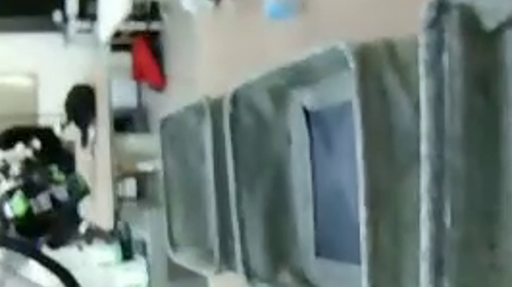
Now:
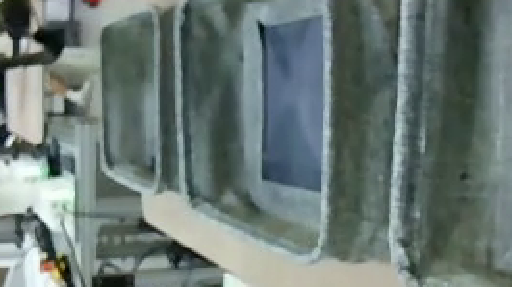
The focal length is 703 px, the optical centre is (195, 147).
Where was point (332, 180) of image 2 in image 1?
[370, 256]
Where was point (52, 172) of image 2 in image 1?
[125, 256]
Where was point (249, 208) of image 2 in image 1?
[304, 286]
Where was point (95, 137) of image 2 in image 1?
[162, 222]
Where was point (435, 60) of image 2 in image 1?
[455, 138]
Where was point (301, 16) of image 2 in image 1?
[339, 100]
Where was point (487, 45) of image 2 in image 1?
[507, 118]
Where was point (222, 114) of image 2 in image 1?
[275, 198]
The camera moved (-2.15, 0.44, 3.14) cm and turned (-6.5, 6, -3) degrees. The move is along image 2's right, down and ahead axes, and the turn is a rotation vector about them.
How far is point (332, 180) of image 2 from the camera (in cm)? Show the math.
Match in image 1: (370, 256)
Lens distortion: too large to triangulate
Depth ≈ 45.8 cm
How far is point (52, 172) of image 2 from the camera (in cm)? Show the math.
Match in image 1: (125, 256)
Lens distortion: small
Without the rotation = (125, 256) rotated by (6.5, -6, 3) degrees = (47, 171)
Disparity in x = 47 - 52 = -5 px, too small to triangulate
Depth ≈ 263.4 cm
